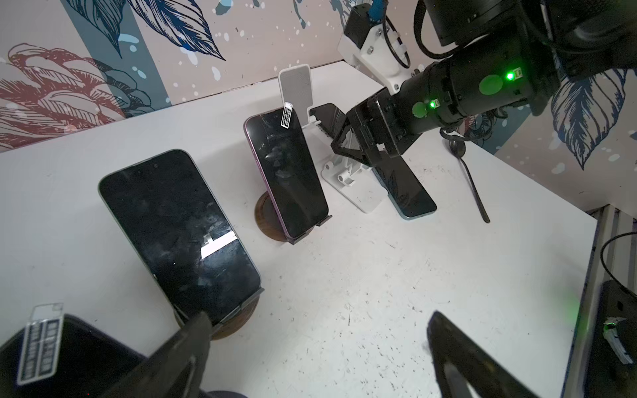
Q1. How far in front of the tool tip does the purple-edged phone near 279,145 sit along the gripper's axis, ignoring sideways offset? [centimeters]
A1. 20.4 centimeters ahead.

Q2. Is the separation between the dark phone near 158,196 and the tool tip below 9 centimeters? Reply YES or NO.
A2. NO

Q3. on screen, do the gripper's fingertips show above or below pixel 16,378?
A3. The gripper's fingertips appear above pixel 16,378 in the image.

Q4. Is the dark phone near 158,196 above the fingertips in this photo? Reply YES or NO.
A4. YES.

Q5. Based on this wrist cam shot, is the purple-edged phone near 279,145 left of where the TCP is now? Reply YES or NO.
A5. YES

